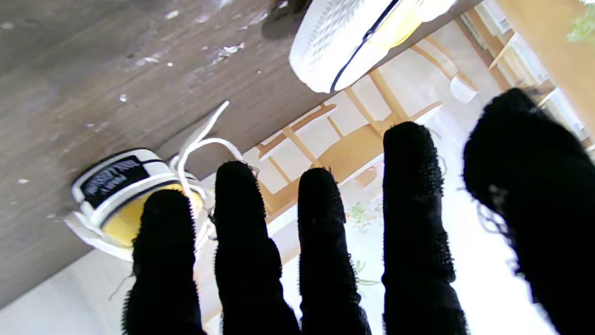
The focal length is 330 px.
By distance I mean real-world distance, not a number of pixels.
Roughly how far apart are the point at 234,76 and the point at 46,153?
0.120 metres

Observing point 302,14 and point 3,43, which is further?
point 302,14

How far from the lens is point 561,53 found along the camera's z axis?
1.780 ft

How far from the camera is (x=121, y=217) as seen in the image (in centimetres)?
22.2

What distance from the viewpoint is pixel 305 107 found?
475mm

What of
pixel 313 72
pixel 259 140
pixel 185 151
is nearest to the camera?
pixel 313 72

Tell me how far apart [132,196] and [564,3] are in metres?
0.732

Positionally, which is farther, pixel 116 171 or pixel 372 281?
pixel 372 281

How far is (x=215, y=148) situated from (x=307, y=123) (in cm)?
18.0

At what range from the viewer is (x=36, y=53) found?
4.32 inches

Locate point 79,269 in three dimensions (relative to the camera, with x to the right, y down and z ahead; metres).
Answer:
(-0.322, 0.151, 0.486)

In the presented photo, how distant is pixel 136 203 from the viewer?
8.70 inches

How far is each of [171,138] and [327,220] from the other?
0.182 m

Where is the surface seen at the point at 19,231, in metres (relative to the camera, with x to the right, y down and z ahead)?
(-0.205, 0.047, 0.244)

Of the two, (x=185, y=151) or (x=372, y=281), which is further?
(x=372, y=281)

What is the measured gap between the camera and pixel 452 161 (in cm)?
53.2

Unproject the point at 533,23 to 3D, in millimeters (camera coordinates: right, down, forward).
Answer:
(406, -247, 548)

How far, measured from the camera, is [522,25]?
548mm

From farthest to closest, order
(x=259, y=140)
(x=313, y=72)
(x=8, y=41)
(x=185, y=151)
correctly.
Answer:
(x=259, y=140) > (x=185, y=151) > (x=313, y=72) > (x=8, y=41)

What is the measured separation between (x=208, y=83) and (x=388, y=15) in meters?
0.117

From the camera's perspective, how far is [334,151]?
0.511 metres

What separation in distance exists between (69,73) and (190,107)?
0.106m

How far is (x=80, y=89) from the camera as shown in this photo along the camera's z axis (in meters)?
0.140
